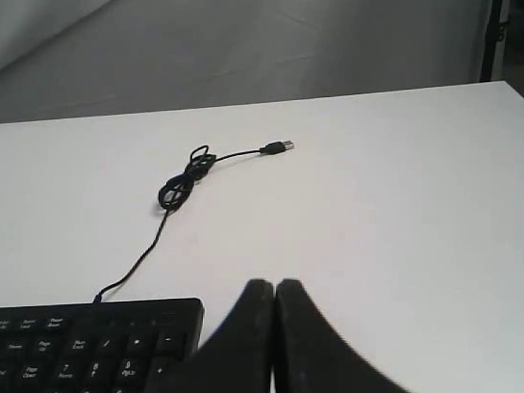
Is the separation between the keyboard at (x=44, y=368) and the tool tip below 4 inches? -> No.
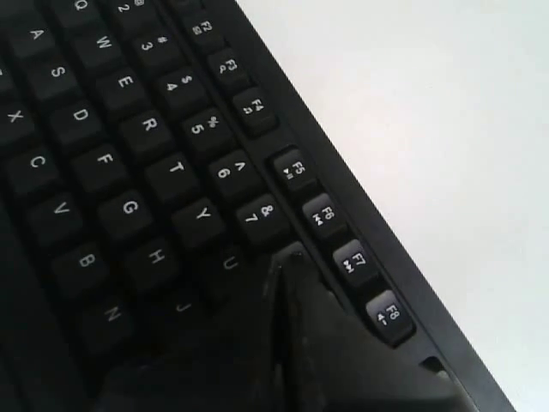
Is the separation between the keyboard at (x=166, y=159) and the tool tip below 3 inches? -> Yes.
